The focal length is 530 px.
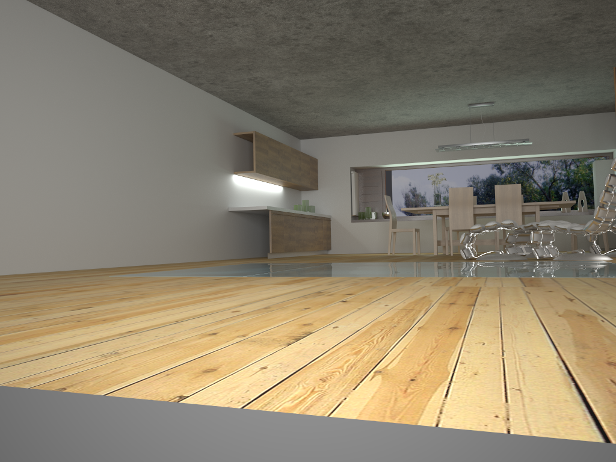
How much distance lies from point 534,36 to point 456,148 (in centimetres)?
296

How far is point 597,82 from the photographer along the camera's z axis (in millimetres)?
7667

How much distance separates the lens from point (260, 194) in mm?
9409

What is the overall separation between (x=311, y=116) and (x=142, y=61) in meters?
3.62

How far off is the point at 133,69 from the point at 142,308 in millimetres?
5020

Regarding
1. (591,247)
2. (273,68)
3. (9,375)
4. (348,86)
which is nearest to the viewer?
(9,375)

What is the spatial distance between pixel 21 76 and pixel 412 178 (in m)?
7.87

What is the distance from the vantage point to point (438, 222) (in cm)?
1038

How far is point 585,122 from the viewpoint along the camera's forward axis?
31.5 feet

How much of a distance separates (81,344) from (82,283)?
227cm

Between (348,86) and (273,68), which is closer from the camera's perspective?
(273,68)

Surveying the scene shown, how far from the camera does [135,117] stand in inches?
244

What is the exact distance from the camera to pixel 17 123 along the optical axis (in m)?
4.65

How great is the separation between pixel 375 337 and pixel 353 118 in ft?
28.5

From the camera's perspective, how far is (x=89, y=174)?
17.9 feet

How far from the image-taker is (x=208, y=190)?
25.3ft

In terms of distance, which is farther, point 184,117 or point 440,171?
point 440,171

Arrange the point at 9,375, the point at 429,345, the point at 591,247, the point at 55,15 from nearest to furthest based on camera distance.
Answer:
the point at 9,375 < the point at 429,345 < the point at 55,15 < the point at 591,247

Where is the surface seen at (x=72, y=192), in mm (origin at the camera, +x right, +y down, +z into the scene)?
(-2311, -218, 5231)

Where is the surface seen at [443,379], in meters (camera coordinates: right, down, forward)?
(0.21, 0.25, 0.81)

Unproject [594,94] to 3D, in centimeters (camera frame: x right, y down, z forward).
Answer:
(446, -187, 830)

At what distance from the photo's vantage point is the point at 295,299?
202 centimetres

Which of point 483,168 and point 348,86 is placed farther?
point 483,168
